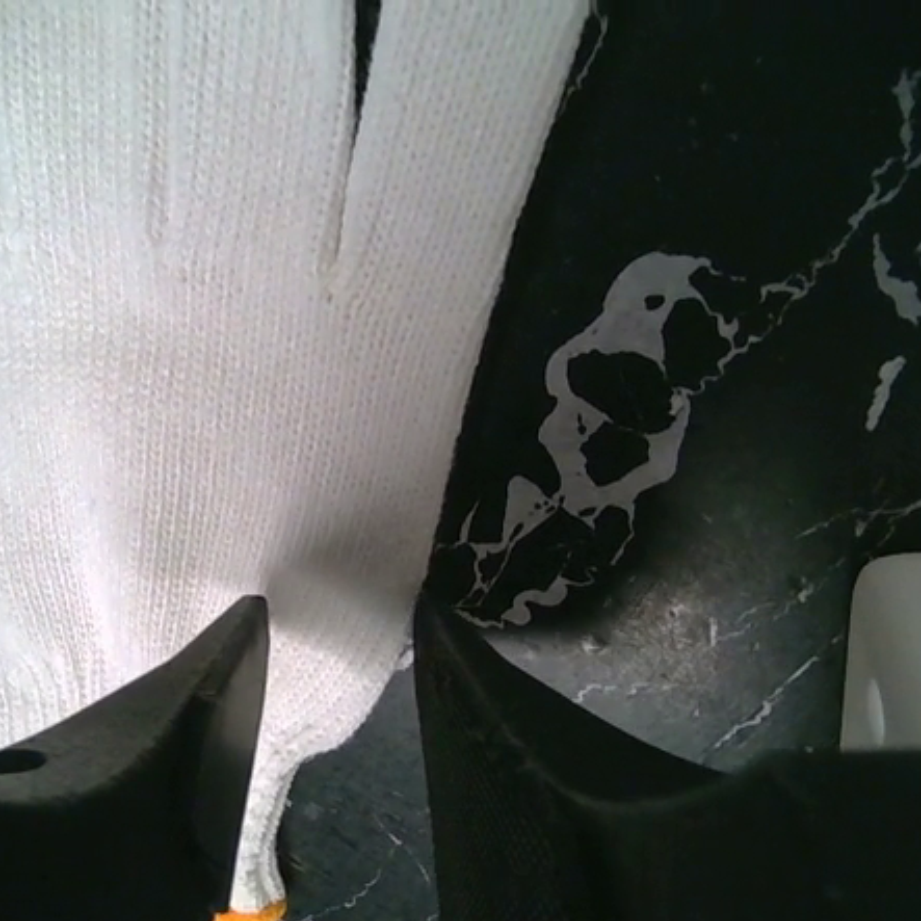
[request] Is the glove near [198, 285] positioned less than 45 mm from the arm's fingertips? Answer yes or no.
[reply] No
